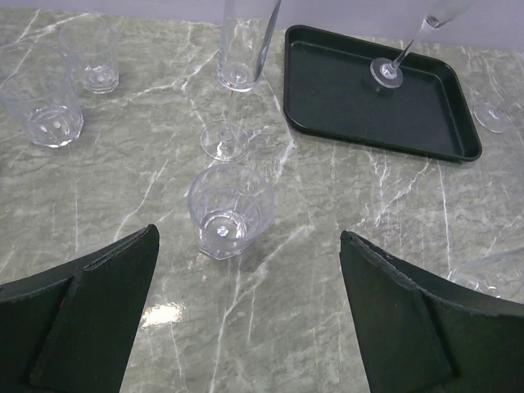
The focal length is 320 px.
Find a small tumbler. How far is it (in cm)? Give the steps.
Pixel: (88, 38)
Opposite edges: (74, 65), (116, 42)
Size in the image = sqrt((116 - 74)**2 + (65 - 42)**2) = 48 px
Actual size ~ 7.2 cm
Depth = focal length * actual size / size in the image = 320 * 7.2 / 48 = 48.0 cm
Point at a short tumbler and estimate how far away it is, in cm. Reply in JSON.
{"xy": [230, 198], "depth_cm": 40.3}
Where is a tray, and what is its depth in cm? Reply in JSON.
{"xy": [333, 98], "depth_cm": 53.7}
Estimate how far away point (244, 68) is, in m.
0.325
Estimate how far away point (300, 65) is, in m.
0.556
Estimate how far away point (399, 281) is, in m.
0.087
